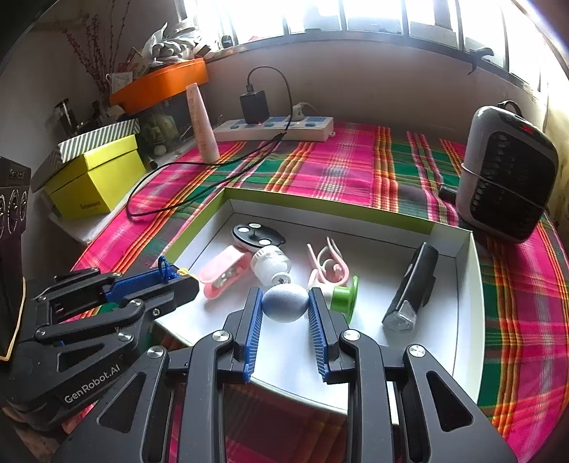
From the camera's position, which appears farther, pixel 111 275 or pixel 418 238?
pixel 418 238

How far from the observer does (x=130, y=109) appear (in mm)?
374

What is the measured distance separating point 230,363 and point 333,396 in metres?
0.08

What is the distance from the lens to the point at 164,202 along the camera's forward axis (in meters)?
0.29

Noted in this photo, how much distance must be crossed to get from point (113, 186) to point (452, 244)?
0.52m

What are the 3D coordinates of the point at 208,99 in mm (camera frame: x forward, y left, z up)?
(508, 211, 398)

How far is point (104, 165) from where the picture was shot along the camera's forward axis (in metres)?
0.29

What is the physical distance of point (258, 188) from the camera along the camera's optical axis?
26.5 cm

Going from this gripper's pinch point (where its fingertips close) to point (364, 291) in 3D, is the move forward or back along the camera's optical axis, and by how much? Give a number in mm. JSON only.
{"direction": "forward", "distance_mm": 25}

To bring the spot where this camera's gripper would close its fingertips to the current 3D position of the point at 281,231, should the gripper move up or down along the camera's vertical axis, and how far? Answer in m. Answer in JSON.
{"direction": "up", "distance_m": 0.044}

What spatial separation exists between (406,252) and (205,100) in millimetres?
629

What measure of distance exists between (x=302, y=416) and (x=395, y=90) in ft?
1.80

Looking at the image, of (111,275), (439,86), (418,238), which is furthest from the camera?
(439,86)

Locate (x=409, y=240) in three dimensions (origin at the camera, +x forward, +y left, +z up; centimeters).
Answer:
(16.7, -10.9, -0.2)

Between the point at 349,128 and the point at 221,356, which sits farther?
the point at 349,128

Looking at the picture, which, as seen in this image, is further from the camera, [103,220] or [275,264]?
[103,220]

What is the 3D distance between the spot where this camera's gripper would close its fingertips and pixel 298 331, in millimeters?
32

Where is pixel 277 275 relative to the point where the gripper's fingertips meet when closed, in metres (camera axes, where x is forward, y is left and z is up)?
(0.018, 0.004, 0.012)

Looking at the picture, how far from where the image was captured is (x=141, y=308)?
3.60 inches

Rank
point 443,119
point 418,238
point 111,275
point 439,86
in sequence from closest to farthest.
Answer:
point 111,275, point 418,238, point 439,86, point 443,119

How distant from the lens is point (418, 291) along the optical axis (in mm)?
119

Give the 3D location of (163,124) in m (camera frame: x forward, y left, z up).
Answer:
(0.416, 0.286, 0.274)

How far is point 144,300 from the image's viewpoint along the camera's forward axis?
0.339 ft

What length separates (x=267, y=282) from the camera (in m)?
0.16

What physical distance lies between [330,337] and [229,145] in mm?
418

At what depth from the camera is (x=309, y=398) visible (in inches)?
4.29

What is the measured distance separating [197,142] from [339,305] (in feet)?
1.11
